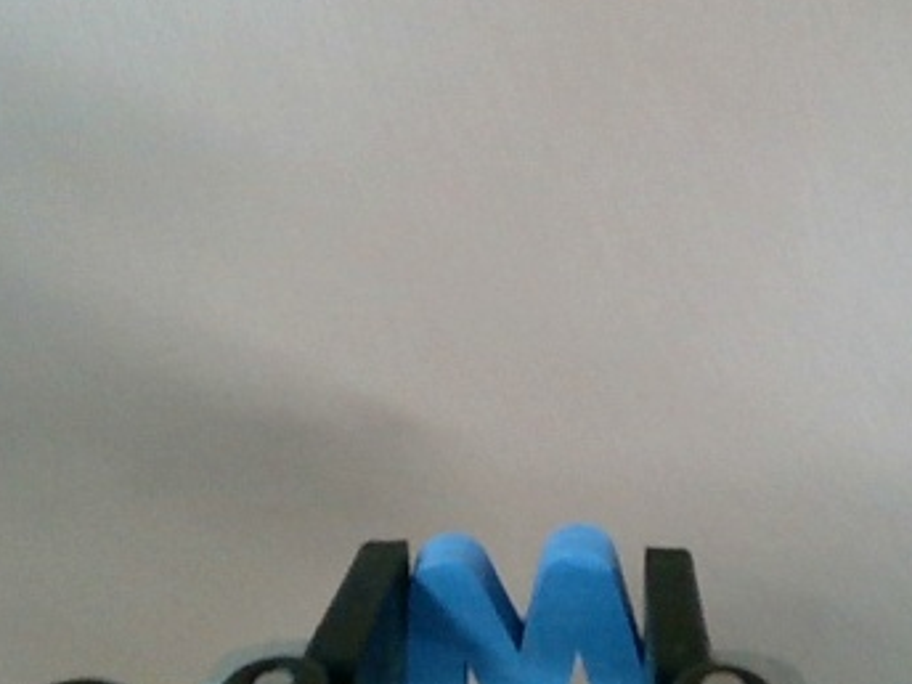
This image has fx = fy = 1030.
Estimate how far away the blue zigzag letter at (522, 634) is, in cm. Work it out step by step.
Physical span ≈ 3.2 cm
Opposite edges: (409, 642), (634, 628)
Span in the image = √((634 - 409)² + (642 - 628)²) = 225 px
Depth = focal length × physical span / span in the image = 1030 × 3.2 / 225 = 14.6 cm
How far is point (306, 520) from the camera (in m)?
0.241
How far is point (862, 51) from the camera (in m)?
0.247
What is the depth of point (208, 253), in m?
0.238
